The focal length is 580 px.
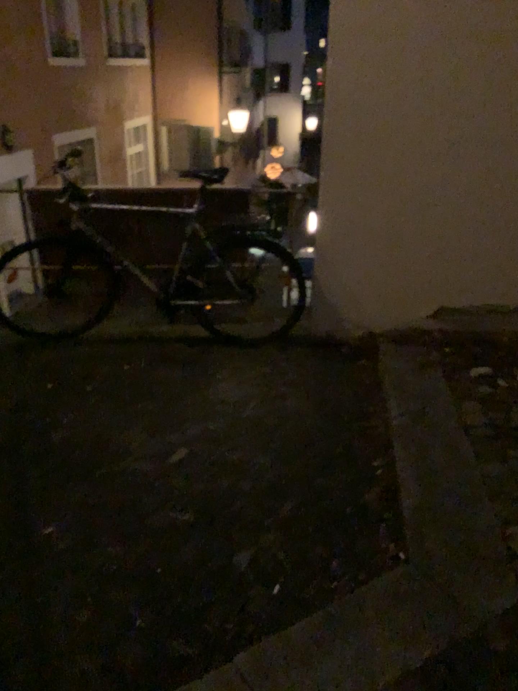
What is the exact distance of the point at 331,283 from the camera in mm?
3404

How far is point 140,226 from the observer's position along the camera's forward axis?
3373 mm

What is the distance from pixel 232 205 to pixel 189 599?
2233 millimetres

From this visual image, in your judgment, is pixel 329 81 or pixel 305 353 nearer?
pixel 329 81

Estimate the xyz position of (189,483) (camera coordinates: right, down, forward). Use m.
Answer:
(-0.28, 0.59, 2.36)

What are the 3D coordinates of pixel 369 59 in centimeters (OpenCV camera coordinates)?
(55, -138, 288)

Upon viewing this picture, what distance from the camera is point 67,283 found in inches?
138

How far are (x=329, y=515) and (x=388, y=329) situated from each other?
155 cm

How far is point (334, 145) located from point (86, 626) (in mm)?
2466

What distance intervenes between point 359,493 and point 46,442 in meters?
1.40

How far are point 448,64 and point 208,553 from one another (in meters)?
2.50

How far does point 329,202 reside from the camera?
3193 millimetres

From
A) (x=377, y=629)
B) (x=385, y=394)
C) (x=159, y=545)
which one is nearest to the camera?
(x=377, y=629)

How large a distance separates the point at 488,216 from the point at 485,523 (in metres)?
1.78

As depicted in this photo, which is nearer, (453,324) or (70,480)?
(70,480)

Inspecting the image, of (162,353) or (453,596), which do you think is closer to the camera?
(453,596)

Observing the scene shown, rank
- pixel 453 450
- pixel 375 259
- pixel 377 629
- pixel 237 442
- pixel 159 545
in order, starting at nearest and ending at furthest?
pixel 377 629
pixel 159 545
pixel 453 450
pixel 237 442
pixel 375 259

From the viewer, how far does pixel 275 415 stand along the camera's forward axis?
9.32 feet

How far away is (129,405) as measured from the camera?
291 cm

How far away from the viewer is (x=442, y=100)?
2.91 m

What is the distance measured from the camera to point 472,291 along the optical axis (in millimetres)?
3303

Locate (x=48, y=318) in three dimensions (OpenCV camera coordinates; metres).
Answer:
(-1.29, -0.12, 3.57)

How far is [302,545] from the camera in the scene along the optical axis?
205 cm
